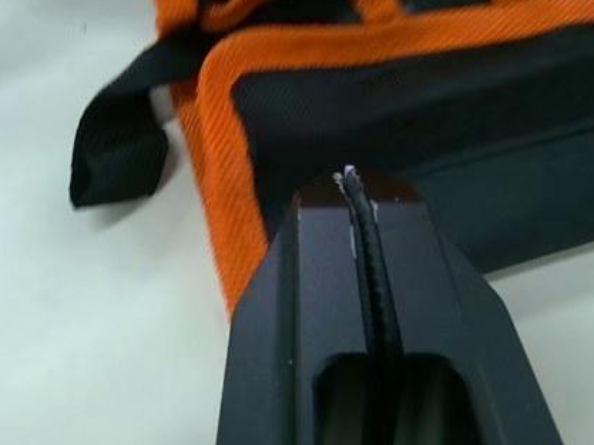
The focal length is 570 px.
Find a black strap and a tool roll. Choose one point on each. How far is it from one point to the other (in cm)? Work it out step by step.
Black strap: at (118, 141), depth ≈ 13.4 cm
Tool roll: at (483, 6), depth ≈ 14.9 cm
Gap in the image plane ≈ 9.8 cm
Depth gap = 14.9 − 13.4 = 1.5 cm
Straight-line distance = √(gap in the image plane² + depth gap²) = √(9.8² + 1.5²) = 9.9 cm
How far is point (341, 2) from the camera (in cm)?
14.8
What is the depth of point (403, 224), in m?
0.073
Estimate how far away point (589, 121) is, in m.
0.137
